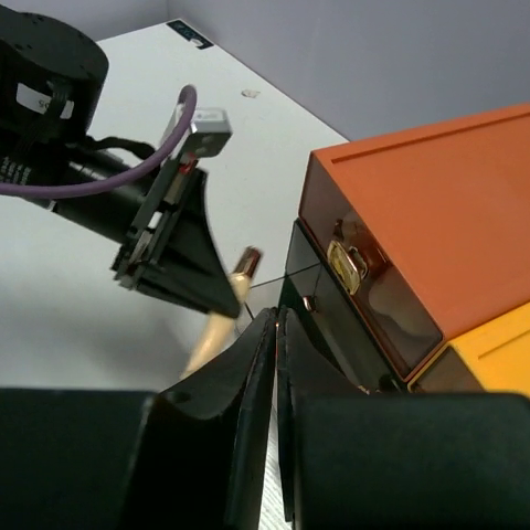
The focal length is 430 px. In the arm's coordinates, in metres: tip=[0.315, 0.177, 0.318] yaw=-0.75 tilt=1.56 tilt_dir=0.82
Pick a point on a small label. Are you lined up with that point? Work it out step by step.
Small label: pixel (30, 97)
Where the gripper would land if lowered vertically: (258, 402)
Gap right in the picture ~ -0.147 m
Gap up in the picture ~ 0.152 m
Picture right, in the arm's axes = (cos(yaw), sin(yaw)) = (cos(-0.75), sin(-0.75)) = (0.732, -0.682)
Picture up, in the arm's axes = (-sin(yaw), cos(yaw)) = (0.682, 0.732)
Move = gap right * picture right + gap up * picture up = -0.147 * (0.732, -0.682) + 0.152 * (0.682, 0.732) = (-0.004, 0.212) m
New position = tip + move = (0.315, 0.177) + (-0.004, 0.212) = (0.311, 0.389) m
Length of the move = sqrt((-0.004)**2 + 0.212**2) = 0.212 m
Lined up (within 0.02 m)? 0.212 >= 0.02, so no
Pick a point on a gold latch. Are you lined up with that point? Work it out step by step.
Gold latch: pixel (345, 266)
Where the gripper would land if lowered vertically: (258, 402)
Gap right in the picture ~ 0.056 m
Gap up in the picture ~ 0.114 m
Picture right, in the arm's axes = (cos(yaw), sin(yaw)) = (cos(-0.75), sin(-0.75)) = (0.732, -0.682)
Picture up, in the arm's axes = (-sin(yaw), cos(yaw)) = (0.682, 0.732)
Move = gap right * picture right + gap up * picture up = 0.056 * (0.732, -0.682) + 0.114 * (0.682, 0.732) = (0.119, 0.045) m
New position = tip + move = (0.315, 0.177) + (0.119, 0.045) = (0.434, 0.222) m
Length of the move = sqrt(0.119**2 + 0.045**2) = 0.127 m
Lined up (within 0.02 m)? 0.127 >= 0.02, so no
